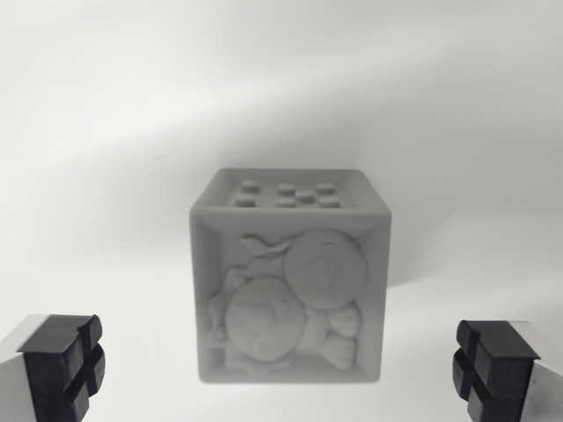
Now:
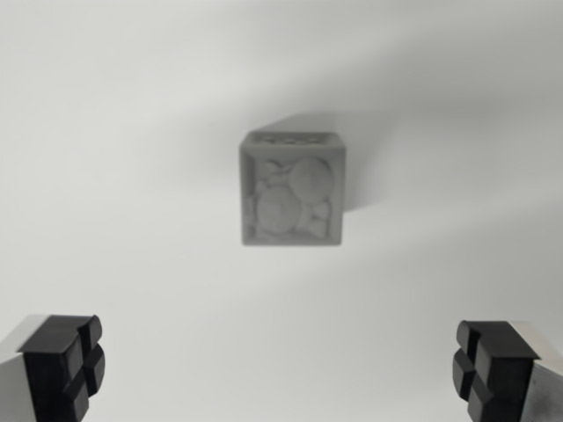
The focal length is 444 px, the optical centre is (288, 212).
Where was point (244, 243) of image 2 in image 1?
[203, 379]
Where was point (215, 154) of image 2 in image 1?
[168, 203]
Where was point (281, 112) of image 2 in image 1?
[272, 136]
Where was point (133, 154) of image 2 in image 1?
[35, 203]
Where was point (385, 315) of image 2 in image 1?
out of view
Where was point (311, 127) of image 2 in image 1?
[322, 160]
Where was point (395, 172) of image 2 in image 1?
[455, 232]
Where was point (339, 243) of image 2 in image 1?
[376, 378]
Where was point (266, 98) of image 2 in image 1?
[247, 115]
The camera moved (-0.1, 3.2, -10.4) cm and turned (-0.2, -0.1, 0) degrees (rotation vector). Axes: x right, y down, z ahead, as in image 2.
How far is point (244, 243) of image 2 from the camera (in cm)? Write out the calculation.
Match in image 1: (203, 379)
Lens distortion: small
Corrected for the turn = (203, 379) rotated by (0.2, 0.1, 0) degrees = (204, 377)
Parallax in y = 377 - 243 = 134 px
Pixels from centre = 377 - 212 = 165 px
Depth = (focal length * move down - pixels from centre * move ahead) / parallax = (444 * 3.2 - 165 * (-10.4)) / 134 = (1420.8 - (-1716)) / 134 = 3136.8 / 134 = 23.4 cm
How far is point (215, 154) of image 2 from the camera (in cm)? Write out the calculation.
Match in image 1: (168, 203)
Lens distortion: small
Corrected for the turn = (168, 203) rotated by (0.2, 0.1, 0) degrees = (169, 201)
Parallax in y = 201 - 154 = 47 px
Pixels from centre = 201 - 212 = -11 px
Depth = (focal length * move down - pixels from centre * move ahead) / parallax = (444 * 3.2 - (-11) * (-10.4)) / 47 = (1420.8 - 114.4) / 47 = 1306.4 / 47 = 27.8 cm
